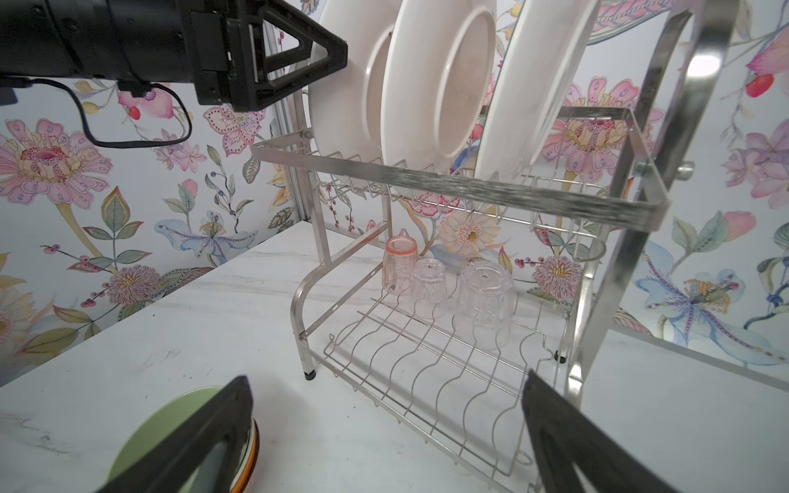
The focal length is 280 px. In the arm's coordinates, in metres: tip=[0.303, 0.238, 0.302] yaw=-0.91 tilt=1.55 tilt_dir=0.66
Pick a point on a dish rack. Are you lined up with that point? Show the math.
Dish rack: at (448, 387)
Spot straight below the gripper: below the picture
Error right in the picture ≈ 0.080 m
Error up in the picture ≈ 0.192 m
Picture right, in the arm's axes = (cos(yaw), sin(yaw)) = (cos(-0.91), sin(-0.91)) = (0.614, -0.790)
Picture up, in the arm's axes = (-sin(yaw), cos(yaw)) = (0.790, 0.614)
Move = error right × picture right + error up × picture up = 0.080 × (0.614, -0.790) + 0.192 × (0.790, 0.614) = (0.201, 0.055) m
Goal = tip + move = (0.303, 0.238) + (0.201, 0.055) = (0.504, 0.293) m
Distance to move = √(0.201² + 0.055²) = 0.208 m
Lined up (within 0.02 m)? 0.208 ≥ 0.02, so no
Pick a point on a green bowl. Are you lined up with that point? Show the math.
Green bowl: at (174, 413)
Spot straight below the gripper: below the picture
Error right in the picture ≈ -0.238 m
Error up in the picture ≈ 0.123 m
Picture right, in the arm's axes = (cos(yaw), sin(yaw)) = (cos(-0.91), sin(-0.91)) = (0.614, -0.790)
Picture up, in the arm's axes = (-sin(yaw), cos(yaw)) = (0.790, 0.614)
Move = error right × picture right + error up × picture up = -0.238 × (0.614, -0.790) + 0.123 × (0.790, 0.614) = (-0.049, 0.264) m
Goal = tip + move = (0.303, 0.238) + (-0.049, 0.264) = (0.254, 0.502) m
Distance to move = √((-0.049)² + 0.264²) = 0.269 m
Lined up (within 0.02 m)? 0.269 ≥ 0.02, so no
